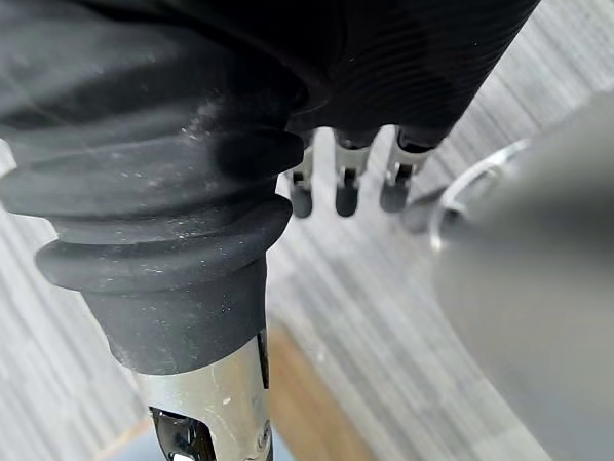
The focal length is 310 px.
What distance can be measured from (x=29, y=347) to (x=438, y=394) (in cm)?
119.6

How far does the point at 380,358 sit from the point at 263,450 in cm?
58.9

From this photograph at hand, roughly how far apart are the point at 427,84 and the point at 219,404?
0.101m

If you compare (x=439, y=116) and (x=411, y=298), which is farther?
(x=411, y=298)

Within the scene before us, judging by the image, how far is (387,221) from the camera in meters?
0.596

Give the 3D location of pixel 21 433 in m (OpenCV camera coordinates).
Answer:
(-1.018, 0.723, 1.026)

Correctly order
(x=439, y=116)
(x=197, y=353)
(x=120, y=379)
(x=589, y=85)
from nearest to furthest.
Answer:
(x=197, y=353) < (x=439, y=116) < (x=589, y=85) < (x=120, y=379)

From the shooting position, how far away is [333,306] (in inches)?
25.21

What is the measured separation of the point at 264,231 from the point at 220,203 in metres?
0.012

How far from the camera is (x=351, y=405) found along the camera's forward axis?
25.60 inches

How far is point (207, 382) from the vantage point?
7.5 centimetres

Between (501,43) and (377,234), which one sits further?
(377,234)

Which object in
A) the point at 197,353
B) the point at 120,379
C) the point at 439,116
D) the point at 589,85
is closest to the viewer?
the point at 197,353

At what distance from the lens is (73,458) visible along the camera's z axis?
0.955 metres

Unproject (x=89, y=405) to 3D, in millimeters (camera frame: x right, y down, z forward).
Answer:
(-654, 526, 893)

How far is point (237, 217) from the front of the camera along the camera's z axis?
6.5cm

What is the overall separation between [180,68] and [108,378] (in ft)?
3.514

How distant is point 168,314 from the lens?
0.066 metres

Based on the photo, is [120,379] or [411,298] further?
[120,379]

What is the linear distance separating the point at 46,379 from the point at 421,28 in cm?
132.5

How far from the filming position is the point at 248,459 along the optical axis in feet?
0.286

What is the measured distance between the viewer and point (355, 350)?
636 mm

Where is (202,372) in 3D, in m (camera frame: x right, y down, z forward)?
(-0.025, 0.034, 0.073)
